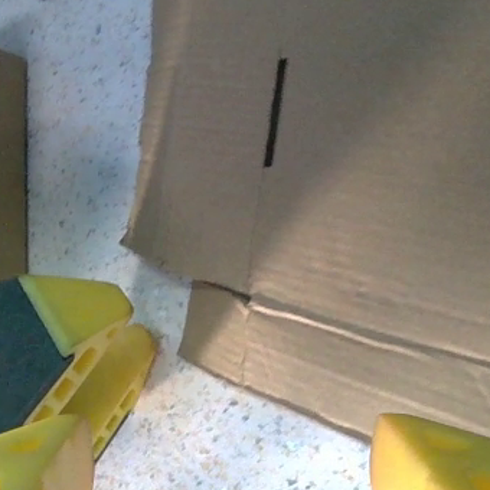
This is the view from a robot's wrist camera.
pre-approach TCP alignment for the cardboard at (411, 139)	Right 0.06 meters and up 0.02 meters
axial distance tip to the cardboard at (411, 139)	0.11 meters
